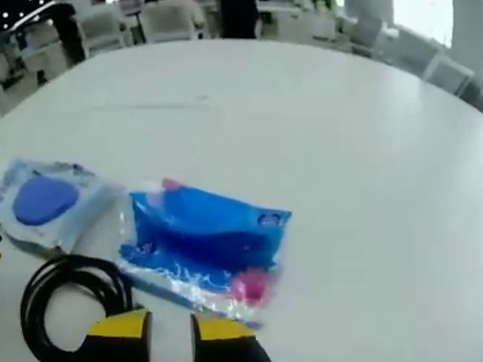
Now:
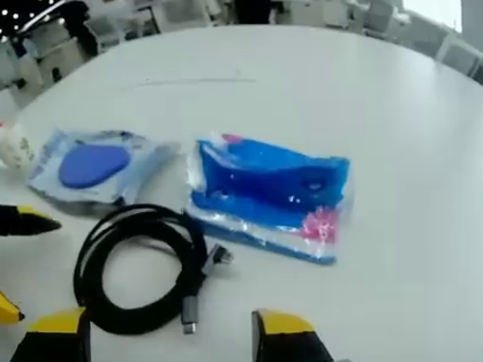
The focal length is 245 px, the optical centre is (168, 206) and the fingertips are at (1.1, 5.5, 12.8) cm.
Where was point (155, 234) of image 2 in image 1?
[87, 284]
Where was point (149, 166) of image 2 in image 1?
[93, 208]
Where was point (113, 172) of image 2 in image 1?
[60, 211]
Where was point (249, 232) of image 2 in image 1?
[176, 290]
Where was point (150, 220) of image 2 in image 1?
[83, 270]
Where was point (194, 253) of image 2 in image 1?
[121, 306]
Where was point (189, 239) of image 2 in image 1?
[117, 292]
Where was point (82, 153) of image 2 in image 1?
[35, 187]
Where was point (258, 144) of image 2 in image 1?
[198, 193]
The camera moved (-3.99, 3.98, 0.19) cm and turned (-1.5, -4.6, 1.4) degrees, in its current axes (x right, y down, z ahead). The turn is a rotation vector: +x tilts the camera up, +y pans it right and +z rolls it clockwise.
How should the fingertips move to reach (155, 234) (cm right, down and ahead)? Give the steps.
Match in image 1: (87, 284)
Lens distortion: too large to triangulate
Depth ≈ 19.8 cm
Right of the camera = (x − centre x) × depth / focal length = (155 − 168) × 19.8 / 245 = -1.1 cm
Down from the camera = (y − centre y) × depth / focal length = (234 − 206) × 19.8 / 245 = 2.3 cm
From the fingertips = (right, down, depth) − fingertips = (-1.1, 2.3, 19.8) − (1.1, 5.5, 12.8) = (-2.2, -3.2, 7.0) cm
Is that point where the fingertips would close? no
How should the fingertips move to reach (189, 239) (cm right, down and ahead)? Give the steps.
Match in image 1: (117, 292)
Lens distortion: small
Corrected for the turn = (117, 292) rotated by (1.5, 4.6, -1.4) degrees = (140, 285)
Disparity in x = 140 − 189 = -49 px
Pixels from centre = 140 − 168 = -28 px
Depth = (focal length × move right − pixels from centre × move ahead) / disparity = (245 × (-3.99) − (-28) × 0.19) / (-49) = (-977.55 − (-5.32)) / (-49) = -972.23 / (-49) = 19.8 cm
Right of the camera = (x − centre x) × depth / focal length = (189 − 168) × 19.8 / 245 = 1.7 cm
Down from the camera = (y − centre y) × depth / focal length = (239 − 206) × 19.8 / 245 = 2.7 cm
From the fingertips = (right, down, depth) − fingertips = (1.7, 2.7, 19.8) − (1.1, 5.5, 12.8) = (0.6, -2.8, 7.0) cm
Is that point where the fingertips would close? no
